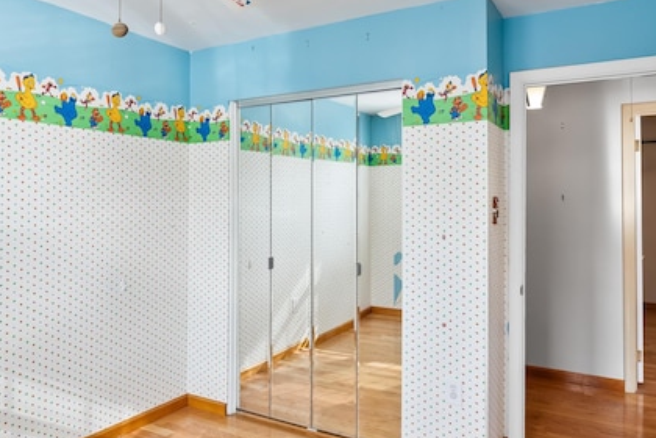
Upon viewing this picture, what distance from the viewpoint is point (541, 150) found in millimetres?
3907

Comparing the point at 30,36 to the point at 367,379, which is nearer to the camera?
the point at 30,36

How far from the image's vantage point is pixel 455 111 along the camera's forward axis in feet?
8.06

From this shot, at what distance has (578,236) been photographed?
12.3ft

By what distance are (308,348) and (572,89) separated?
2767 millimetres

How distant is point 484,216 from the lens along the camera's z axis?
2.40 metres

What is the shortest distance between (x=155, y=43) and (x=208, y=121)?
1.96 ft

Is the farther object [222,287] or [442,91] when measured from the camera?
[222,287]

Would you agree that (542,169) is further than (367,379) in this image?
Yes

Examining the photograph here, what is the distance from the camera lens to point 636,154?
3.55 meters

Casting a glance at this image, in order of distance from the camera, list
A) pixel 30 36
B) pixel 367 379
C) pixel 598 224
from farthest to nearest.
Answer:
pixel 598 224, pixel 367 379, pixel 30 36

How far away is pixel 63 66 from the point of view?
102 inches

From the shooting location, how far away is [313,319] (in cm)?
310

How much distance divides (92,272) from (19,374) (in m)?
0.61

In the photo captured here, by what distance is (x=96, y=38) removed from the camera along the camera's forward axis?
2.76 meters

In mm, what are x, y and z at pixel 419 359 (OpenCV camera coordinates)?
(487, 743, 2607)

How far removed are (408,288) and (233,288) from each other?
1.23 meters

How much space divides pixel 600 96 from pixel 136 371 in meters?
3.79

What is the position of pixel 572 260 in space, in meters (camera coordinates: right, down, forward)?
(1.89, 0.32, 3.77)

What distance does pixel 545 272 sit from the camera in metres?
3.88

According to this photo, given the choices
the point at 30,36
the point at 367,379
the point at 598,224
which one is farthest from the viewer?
the point at 598,224

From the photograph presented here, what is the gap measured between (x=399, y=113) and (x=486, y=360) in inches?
55.2

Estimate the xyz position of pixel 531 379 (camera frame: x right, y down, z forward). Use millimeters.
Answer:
(1611, 1262, 3879)
